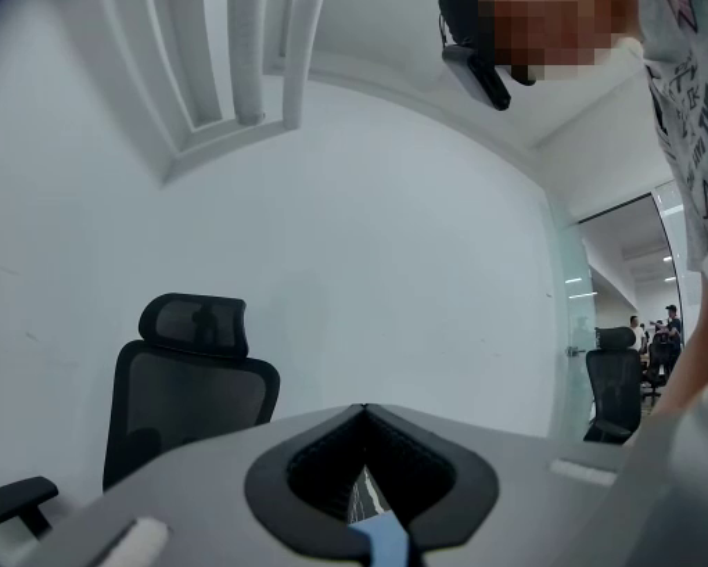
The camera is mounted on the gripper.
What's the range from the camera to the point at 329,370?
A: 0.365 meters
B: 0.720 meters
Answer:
B
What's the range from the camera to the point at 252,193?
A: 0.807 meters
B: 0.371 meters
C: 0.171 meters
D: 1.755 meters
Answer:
A
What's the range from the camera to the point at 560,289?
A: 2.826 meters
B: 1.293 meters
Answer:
B
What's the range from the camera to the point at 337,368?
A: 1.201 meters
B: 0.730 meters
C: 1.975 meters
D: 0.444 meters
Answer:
B
